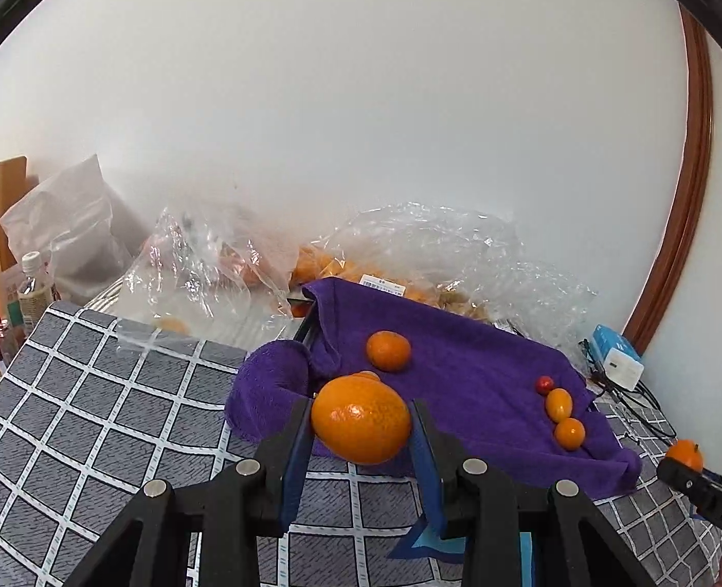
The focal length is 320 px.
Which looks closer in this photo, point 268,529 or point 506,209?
point 268,529

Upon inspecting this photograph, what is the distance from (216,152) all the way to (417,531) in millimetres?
526

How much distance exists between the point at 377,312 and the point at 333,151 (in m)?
0.252

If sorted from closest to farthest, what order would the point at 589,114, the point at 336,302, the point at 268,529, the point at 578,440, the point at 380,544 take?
the point at 268,529
the point at 380,544
the point at 578,440
the point at 336,302
the point at 589,114

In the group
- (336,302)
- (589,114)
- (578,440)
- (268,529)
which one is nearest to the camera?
(268,529)

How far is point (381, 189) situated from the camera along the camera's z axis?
1.502 ft

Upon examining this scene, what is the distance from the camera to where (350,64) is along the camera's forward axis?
1.258 feet

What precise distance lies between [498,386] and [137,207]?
61.6cm

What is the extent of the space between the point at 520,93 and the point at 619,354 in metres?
0.470

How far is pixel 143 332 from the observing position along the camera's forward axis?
218 mm

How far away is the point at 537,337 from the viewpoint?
41.4 centimetres

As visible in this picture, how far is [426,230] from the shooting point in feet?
1.385

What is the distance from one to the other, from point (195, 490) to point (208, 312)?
0.744 feet

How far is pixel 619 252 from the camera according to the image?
494 millimetres

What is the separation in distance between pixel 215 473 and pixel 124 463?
0.196 ft

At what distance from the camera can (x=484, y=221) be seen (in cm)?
38.3

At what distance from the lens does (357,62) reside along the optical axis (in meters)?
0.382

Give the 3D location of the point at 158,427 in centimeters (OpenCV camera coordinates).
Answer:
(-13.3, 8.3, 16.1)

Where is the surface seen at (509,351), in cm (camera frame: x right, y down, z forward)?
(18.7, 6.9, 36.0)

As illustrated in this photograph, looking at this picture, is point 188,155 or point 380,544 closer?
point 380,544

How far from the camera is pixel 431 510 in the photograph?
0.067 meters

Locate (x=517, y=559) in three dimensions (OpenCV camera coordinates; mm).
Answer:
(30, 49, 38)

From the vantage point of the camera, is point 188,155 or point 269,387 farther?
point 188,155
